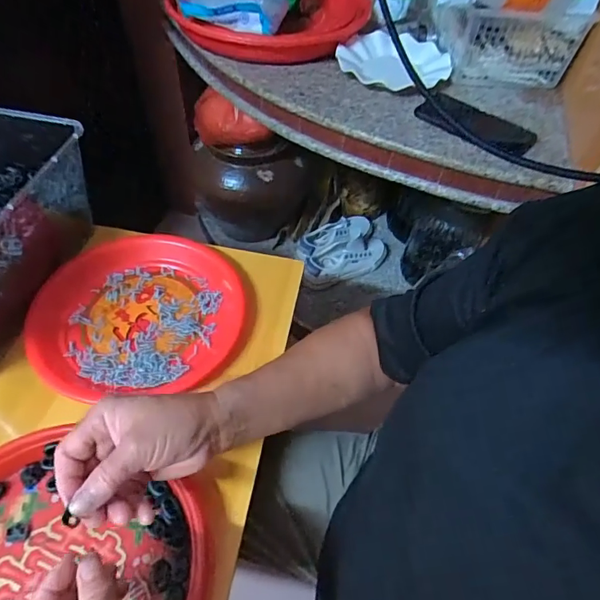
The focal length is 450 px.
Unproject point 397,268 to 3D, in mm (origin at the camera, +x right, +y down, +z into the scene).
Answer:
(258, -83, 1190)

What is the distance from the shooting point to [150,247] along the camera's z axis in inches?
22.44

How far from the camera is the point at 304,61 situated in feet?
2.465

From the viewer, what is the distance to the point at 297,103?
673 millimetres

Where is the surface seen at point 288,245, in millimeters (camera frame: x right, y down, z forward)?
(-32, -147, 1215)

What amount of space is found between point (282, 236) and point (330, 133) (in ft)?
1.818

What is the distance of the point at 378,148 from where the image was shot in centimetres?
64.4

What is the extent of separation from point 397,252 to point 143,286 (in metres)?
0.844

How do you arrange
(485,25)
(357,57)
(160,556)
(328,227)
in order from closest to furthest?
1. (160,556)
2. (485,25)
3. (357,57)
4. (328,227)

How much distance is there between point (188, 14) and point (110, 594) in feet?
2.472

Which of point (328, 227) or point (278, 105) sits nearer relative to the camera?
point (278, 105)

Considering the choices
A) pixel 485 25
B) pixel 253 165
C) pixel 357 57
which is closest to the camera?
pixel 485 25

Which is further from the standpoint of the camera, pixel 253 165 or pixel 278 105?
pixel 253 165

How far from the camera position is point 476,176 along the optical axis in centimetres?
61.6

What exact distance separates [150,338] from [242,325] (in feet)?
0.339

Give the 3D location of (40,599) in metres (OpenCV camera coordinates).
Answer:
(-0.158, 0.182, 0.273)

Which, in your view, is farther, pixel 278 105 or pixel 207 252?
pixel 278 105

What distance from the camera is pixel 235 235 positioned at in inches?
46.57

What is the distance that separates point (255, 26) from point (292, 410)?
60.5 centimetres

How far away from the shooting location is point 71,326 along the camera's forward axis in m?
0.505

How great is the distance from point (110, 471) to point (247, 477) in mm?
162

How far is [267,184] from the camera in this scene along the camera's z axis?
103.2cm

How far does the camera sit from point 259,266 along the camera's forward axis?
1.935 feet
